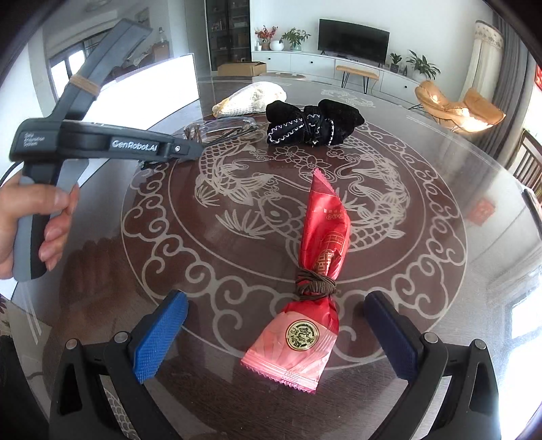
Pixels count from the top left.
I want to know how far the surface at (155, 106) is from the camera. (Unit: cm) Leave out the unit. 25.4
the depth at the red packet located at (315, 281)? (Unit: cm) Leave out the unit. 9.5
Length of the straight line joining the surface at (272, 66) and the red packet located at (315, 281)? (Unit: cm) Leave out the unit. 309.5
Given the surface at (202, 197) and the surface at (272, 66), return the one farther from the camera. surface at (272, 66)
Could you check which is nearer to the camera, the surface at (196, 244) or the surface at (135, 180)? surface at (196, 244)
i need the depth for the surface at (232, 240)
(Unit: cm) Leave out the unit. 13.9
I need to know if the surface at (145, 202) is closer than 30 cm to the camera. Yes
